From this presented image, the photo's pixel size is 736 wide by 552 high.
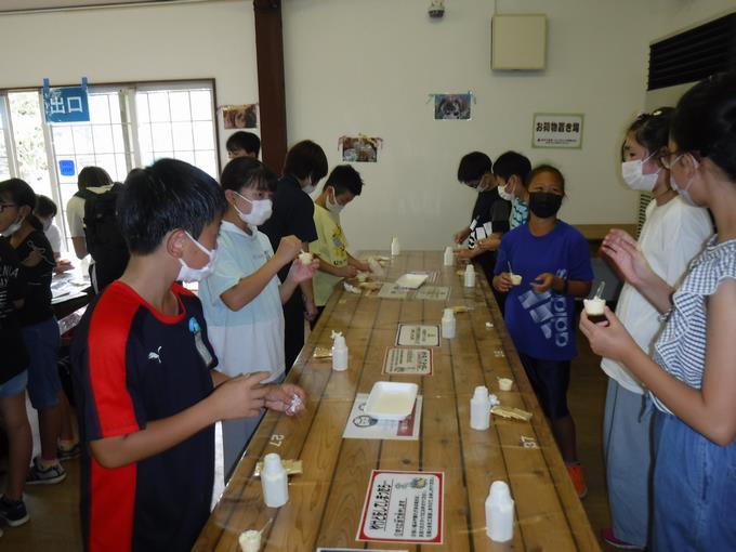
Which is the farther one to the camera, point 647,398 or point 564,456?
point 564,456

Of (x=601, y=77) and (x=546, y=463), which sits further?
(x=601, y=77)

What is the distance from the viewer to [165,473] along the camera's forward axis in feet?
4.01

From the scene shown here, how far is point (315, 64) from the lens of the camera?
4.93 metres

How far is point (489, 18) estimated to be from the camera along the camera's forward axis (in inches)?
185

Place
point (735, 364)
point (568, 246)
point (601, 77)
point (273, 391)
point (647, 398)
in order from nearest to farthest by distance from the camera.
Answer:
point (735, 364) < point (273, 391) < point (647, 398) < point (568, 246) < point (601, 77)

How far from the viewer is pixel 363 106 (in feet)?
16.3

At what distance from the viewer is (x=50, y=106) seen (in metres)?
5.21

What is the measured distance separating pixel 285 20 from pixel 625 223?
3.62 metres

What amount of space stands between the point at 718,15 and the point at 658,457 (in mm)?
3314

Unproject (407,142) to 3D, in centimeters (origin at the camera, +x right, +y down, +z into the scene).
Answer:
(37, -124, 500)

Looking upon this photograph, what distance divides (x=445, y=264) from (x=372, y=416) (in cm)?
214

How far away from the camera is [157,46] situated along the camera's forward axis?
502cm

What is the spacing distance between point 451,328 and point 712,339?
45.7 inches

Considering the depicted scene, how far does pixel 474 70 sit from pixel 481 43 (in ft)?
0.75

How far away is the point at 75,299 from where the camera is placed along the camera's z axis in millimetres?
3410

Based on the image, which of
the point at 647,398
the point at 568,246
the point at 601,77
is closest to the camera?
the point at 647,398

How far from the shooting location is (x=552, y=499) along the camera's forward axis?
1136 mm

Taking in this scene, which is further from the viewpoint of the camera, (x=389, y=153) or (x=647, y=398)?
(x=389, y=153)

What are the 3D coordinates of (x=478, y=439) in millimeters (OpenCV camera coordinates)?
(282, 416, 1371)

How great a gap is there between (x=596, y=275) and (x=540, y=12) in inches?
94.5

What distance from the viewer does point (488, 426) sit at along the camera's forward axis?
4.69ft

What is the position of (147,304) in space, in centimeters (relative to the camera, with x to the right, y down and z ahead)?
(-48, 6, 119)
